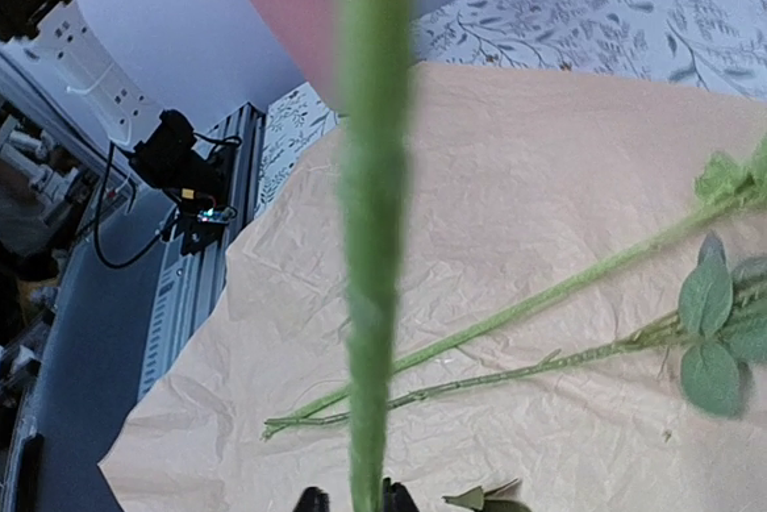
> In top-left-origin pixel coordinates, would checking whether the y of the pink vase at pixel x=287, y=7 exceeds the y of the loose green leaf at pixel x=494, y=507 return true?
no
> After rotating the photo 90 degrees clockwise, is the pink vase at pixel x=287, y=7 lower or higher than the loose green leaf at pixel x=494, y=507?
higher
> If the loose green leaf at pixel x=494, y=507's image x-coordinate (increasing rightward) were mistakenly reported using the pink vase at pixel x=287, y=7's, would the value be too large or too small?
too small
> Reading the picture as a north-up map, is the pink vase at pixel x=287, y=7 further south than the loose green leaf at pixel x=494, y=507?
no
